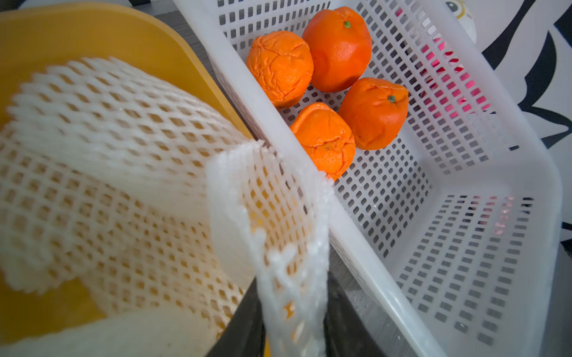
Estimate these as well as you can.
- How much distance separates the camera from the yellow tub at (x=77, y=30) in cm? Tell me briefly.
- It's roughly 11.3 cm from the lens.
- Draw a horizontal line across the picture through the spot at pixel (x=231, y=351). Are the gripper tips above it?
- Yes.
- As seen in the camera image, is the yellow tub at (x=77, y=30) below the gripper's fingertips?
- No.
